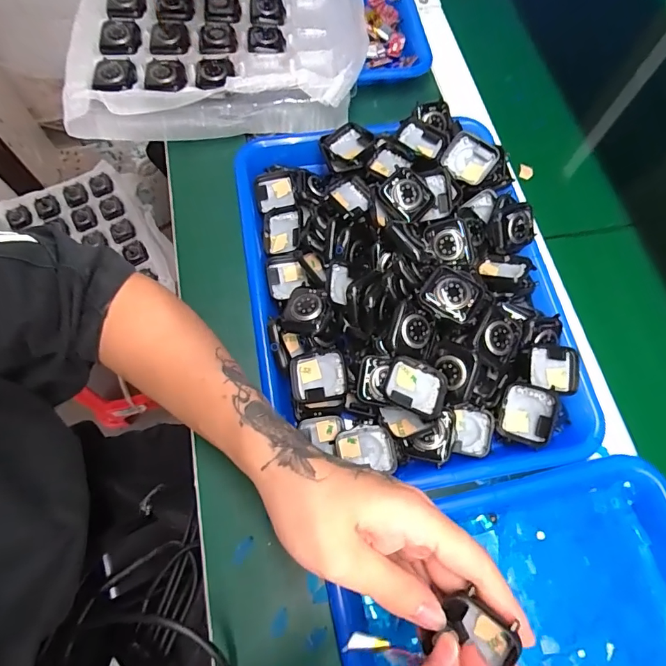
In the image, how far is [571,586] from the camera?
0.996ft

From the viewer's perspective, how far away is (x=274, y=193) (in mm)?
406

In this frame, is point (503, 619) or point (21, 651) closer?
point (503, 619)

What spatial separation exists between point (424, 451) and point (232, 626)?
176 millimetres

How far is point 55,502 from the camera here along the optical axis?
31.5cm

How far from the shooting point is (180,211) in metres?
0.50

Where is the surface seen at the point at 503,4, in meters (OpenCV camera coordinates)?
(0.243, -0.469, 0.619)

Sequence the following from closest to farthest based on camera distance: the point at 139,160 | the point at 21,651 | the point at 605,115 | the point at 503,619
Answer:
1. the point at 503,619
2. the point at 21,651
3. the point at 605,115
4. the point at 139,160

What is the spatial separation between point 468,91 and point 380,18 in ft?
0.71

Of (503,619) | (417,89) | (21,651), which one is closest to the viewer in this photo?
(503,619)

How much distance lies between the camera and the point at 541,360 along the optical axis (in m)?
0.33

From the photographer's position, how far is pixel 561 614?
11.69 inches

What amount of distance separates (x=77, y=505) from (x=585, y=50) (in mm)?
920

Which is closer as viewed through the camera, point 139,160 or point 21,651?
point 21,651

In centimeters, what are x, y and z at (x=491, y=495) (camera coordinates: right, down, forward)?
(11.2, 11.4, 30.6)

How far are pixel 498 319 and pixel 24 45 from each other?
1.35m

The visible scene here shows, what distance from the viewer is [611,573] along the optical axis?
30.8 centimetres

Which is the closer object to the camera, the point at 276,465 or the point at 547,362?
the point at 276,465

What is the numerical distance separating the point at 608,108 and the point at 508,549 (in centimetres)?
82.9

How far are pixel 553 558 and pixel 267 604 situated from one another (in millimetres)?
205

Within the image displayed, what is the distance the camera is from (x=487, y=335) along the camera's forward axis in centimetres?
31.8

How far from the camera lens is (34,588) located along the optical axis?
0.988 ft

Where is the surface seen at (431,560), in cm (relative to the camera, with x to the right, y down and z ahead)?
(5.1, 11.8, 22.6)
